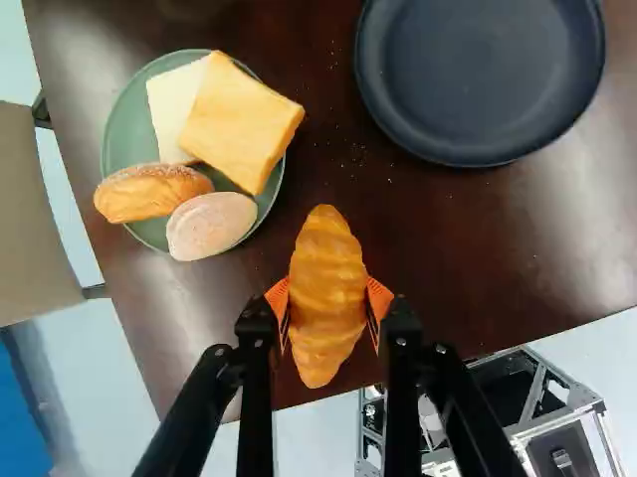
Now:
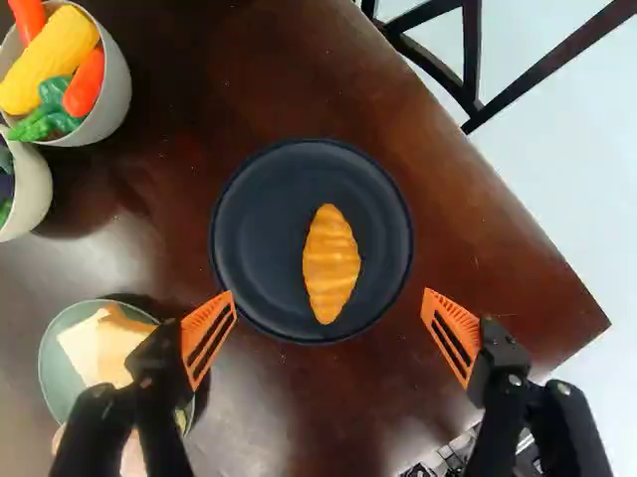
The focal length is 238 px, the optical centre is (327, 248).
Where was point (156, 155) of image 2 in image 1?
out of view
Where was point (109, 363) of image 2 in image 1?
[206, 108]
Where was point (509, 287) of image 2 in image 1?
out of view
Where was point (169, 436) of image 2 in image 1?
on the gripper
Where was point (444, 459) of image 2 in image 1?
hidden
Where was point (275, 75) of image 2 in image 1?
out of view
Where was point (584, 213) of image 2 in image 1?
out of view
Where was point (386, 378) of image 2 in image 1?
[504, 237]
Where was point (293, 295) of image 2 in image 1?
[433, 105]
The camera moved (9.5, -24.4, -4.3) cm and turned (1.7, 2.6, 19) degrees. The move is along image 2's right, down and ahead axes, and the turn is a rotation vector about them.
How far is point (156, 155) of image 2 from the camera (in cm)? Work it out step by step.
Same point in image 1: out of view, so can't triangulate
Depth ≈ 32.2 cm
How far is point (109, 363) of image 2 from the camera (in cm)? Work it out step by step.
Same point in image 1: (206, 108)
Lens distortion: small
With the camera's turn undone = (206, 108) rotated by (-1.7, -2.6, -19) degrees = (155, 163)
Disparity in y = 163 - 363 = -200 px
Pixels from centre = 163 - 248 = -85 px
Depth = (focal length · move down - pixels from centre · move ahead) / disparity = (238 · (-24.4) - (-85) · (-4.3)) / (-200) = (-5807.2 - 365.5) / (-200) = -6172.7 / (-200) = 30.9 cm
